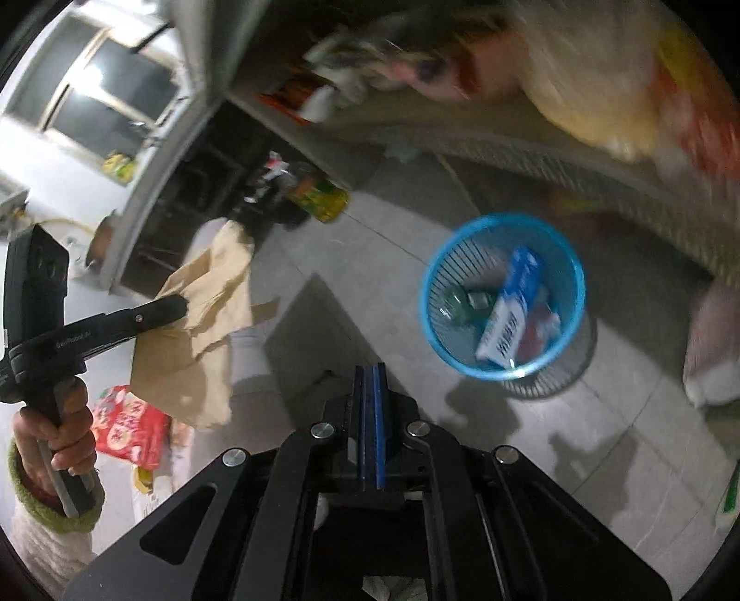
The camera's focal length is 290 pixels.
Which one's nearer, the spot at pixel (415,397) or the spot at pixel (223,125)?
spot at pixel (415,397)
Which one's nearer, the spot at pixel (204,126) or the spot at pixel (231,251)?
spot at pixel (231,251)
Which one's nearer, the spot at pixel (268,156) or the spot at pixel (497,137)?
spot at pixel (497,137)
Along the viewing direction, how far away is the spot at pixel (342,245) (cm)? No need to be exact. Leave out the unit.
101
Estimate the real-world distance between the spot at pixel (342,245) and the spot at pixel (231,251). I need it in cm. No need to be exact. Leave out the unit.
85
